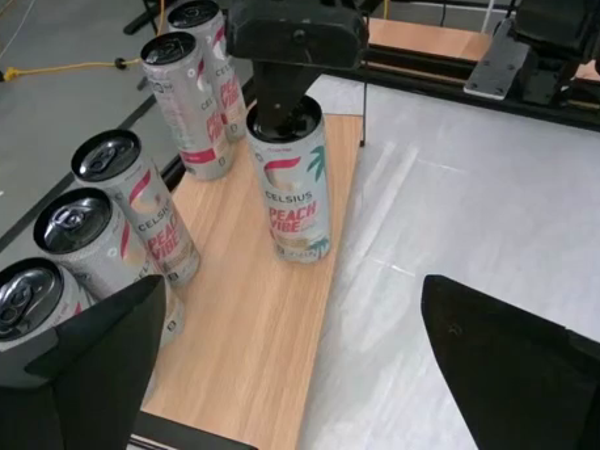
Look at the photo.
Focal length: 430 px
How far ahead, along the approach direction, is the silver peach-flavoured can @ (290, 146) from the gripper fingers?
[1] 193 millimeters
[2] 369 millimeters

1

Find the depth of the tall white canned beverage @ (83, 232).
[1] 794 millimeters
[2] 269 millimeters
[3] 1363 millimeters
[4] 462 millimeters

2

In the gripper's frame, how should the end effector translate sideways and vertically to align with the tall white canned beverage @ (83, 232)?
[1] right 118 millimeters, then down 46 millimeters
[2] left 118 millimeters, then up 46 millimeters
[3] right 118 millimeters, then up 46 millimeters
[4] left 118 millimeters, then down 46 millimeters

4

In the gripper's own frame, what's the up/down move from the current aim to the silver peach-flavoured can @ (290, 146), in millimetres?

Up 2 millimeters

